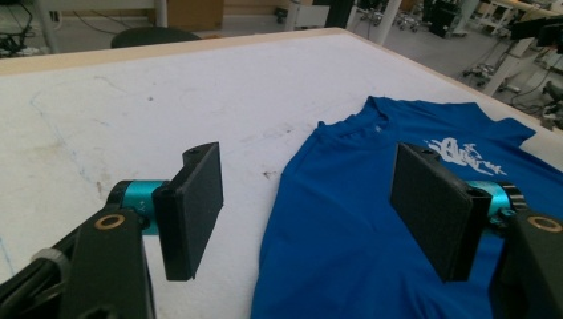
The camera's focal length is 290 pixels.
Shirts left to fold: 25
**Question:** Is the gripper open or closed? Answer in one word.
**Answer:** Open

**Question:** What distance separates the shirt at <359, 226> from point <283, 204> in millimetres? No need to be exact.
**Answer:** 63

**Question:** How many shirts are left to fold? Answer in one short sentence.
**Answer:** There are 25 shirts left to fold.

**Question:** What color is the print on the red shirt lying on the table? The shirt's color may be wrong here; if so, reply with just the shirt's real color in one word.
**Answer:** Blue

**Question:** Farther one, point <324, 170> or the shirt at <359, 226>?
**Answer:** point <324, 170>

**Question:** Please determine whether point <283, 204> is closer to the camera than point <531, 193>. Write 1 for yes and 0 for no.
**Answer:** 1

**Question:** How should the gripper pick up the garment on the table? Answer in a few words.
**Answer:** Pinch a fold and lift gently.

